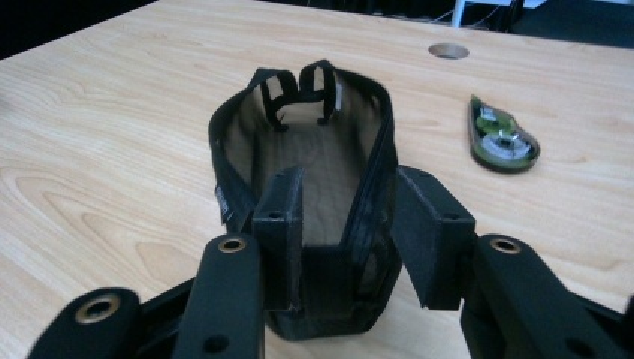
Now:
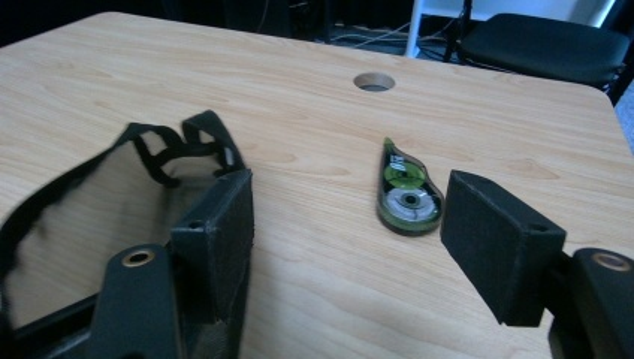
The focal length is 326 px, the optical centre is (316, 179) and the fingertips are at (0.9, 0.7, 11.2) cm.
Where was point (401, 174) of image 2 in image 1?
[492, 123]
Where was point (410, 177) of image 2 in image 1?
[501, 125]
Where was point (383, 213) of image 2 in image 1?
[481, 153]
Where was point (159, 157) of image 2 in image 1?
[275, 103]
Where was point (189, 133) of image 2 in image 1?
[303, 81]
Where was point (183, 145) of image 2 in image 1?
[296, 92]
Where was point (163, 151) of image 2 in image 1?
[279, 97]
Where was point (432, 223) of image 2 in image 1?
[529, 161]
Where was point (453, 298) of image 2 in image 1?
[554, 221]
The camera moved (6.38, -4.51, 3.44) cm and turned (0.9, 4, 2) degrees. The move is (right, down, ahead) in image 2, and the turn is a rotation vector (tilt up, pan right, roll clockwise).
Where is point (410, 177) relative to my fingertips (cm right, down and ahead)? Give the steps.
In image 1: (501, 125)
Lens distortion: small
With the camera's turn undone = (501, 125) rotated by (-0.9, -4, -2) degrees = (470, 126)
Shift in x = 470 - 410 = 60 px
Pixels from centre = 470 - 316 = 154 px
Depth = (focal length * move right - pixels from centre * move ahead) / shift = (326 * 6.38 - 154 * 3.44) / 60 = (2079.88 - 529.76) / 60 = 1550.12 / 60 = 25.8 cm
Right of the camera = (x - centre x) * depth / focal length = (410 - 316) * 25.8 / 326 = 7.4 cm
Down from the camera = (y - centre y) * depth / focal length = (177 - 179) * 25.8 / 326 = -0.2 cm
From the fingertips = (right, down, depth) - fingertips = (7.4, -0.2, 25.8) - (0.9, 0.7, 11.2) = (6.5, -0.9, 14.6) cm
Would the fingertips close on that exact spot? no
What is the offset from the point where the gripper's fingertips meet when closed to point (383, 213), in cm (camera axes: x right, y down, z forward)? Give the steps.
In image 1: (481, 153)
Lens distortion: small
With the camera's turn undone = (481, 153) rotated by (-0.9, -4, -2) degrees = (452, 154)
Shift in x = 452 - 383 = 69 px
Pixels from centre = 452 - 316 = 136 px
Depth = (focal length * move right - pixels from centre * move ahead) / shift = (326 * 6.38 - 136 * 3.44) / 69 = (2079.88 - 467.84) / 69 = 1612.04 / 69 = 23.4 cm
Right of the camera = (x - centre x) * depth / focal length = (383 - 316) * 23.4 / 326 = 4.8 cm
Down from the camera = (y - centre y) * depth / focal length = (213 - 179) * 23.4 / 326 = 2.4 cm
From the fingertips = (right, down, depth) - fingertips = (4.8, 2.4, 23.4) - (0.9, 0.7, 11.2) = (3.9, 1.7, 12.2) cm
Would the fingertips close on that exact spot? no
